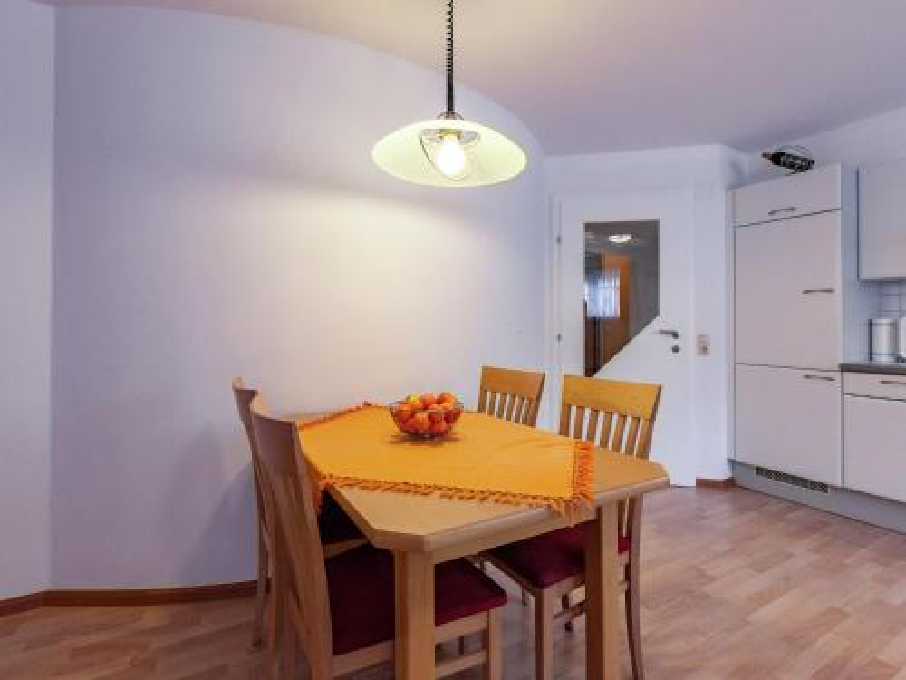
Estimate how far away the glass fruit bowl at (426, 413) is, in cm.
158.7
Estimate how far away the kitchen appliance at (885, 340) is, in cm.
285.5
